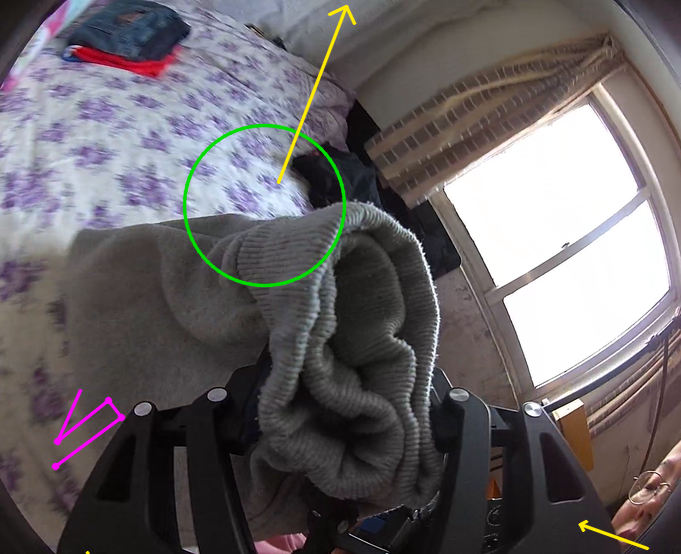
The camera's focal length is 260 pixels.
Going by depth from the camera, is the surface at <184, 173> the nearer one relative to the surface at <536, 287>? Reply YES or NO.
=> YES
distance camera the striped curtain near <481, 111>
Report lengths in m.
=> around 0.636 metres
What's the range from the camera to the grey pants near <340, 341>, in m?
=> around 0.081 metres
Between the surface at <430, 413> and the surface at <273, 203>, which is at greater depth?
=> the surface at <273, 203>
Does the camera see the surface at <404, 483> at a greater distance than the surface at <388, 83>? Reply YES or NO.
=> NO
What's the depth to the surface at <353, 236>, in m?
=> around 0.076 metres
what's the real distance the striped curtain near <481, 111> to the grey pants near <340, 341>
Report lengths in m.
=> around 0.931 metres
